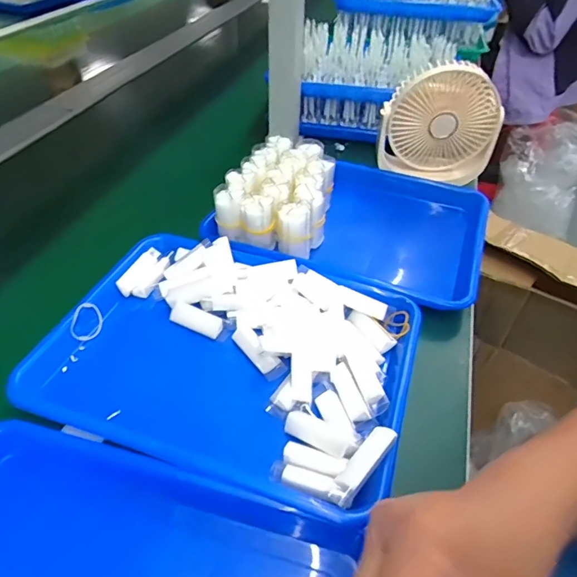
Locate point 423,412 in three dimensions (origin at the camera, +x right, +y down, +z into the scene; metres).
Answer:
(0.126, 0.116, 0.414)

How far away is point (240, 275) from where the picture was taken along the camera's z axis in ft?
1.568

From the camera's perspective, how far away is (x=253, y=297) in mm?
461

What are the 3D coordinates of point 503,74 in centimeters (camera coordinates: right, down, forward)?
(70.4, -70.1, 145.7)

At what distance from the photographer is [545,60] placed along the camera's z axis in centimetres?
130.0

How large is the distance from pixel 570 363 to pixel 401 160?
1.296 feet

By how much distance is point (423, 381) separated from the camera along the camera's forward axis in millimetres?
440

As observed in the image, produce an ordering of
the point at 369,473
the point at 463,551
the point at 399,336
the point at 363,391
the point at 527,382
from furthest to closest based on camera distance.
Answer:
the point at 527,382
the point at 399,336
the point at 363,391
the point at 369,473
the point at 463,551

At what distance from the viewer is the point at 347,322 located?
45.1 centimetres

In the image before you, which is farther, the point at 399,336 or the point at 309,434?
the point at 399,336

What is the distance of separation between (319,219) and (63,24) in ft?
4.459

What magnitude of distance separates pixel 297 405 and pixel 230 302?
132 millimetres

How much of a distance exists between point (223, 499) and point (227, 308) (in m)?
0.184

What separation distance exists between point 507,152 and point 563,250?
2.532ft

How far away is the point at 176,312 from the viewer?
0.460 meters

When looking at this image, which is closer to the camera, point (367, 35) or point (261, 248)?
point (261, 248)

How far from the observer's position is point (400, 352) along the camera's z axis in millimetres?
433

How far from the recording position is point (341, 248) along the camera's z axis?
25.14 inches

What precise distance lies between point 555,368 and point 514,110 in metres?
1.182

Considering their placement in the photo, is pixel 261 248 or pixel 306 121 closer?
pixel 261 248

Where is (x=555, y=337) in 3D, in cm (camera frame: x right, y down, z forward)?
(38.7, 7.2, 64.5)

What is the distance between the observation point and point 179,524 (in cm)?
34.1

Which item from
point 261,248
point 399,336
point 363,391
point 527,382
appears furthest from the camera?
point 527,382
